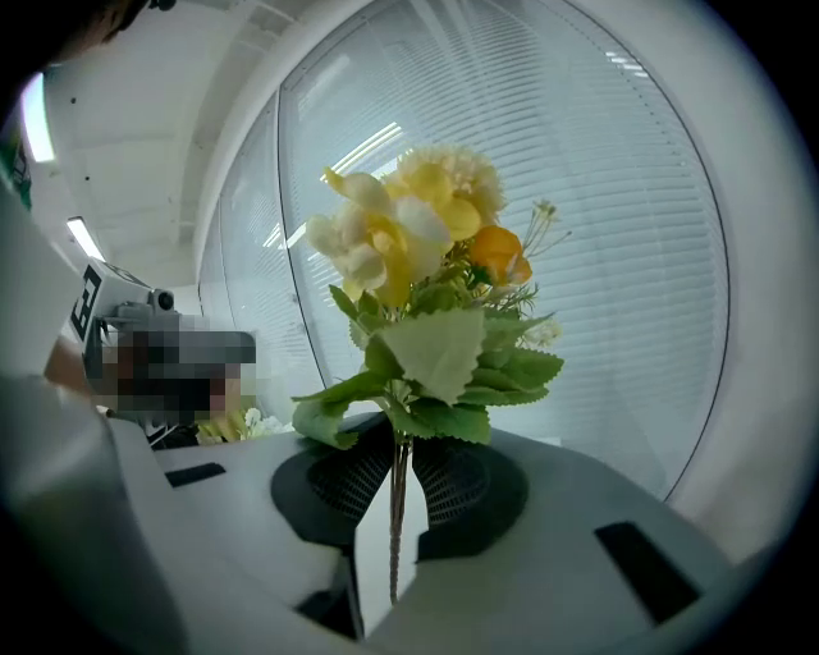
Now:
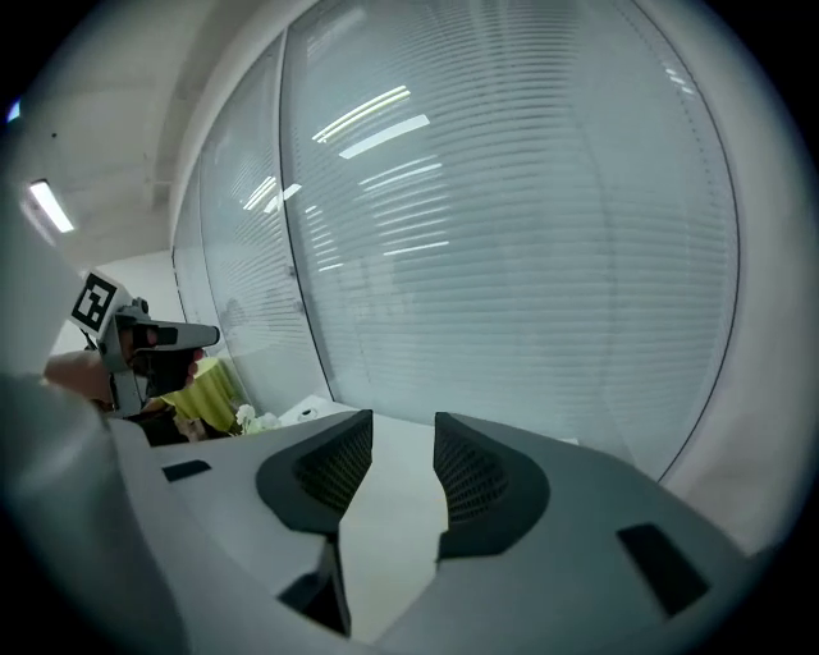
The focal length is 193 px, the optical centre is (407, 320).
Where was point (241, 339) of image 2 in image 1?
[263, 365]
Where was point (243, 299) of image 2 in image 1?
[264, 329]
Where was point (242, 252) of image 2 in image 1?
[262, 286]
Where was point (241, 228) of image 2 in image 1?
[259, 264]
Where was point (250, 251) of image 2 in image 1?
[268, 285]
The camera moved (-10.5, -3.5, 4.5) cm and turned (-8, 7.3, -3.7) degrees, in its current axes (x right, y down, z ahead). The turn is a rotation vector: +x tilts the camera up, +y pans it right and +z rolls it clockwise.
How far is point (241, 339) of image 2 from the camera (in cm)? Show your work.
Same point in image 1: (263, 365)
Lens distortion: too large to triangulate
Depth ≈ 89.8 cm
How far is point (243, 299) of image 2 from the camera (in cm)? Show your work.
Same point in image 1: (264, 329)
Lens distortion: too large to triangulate
Depth ≈ 74.3 cm
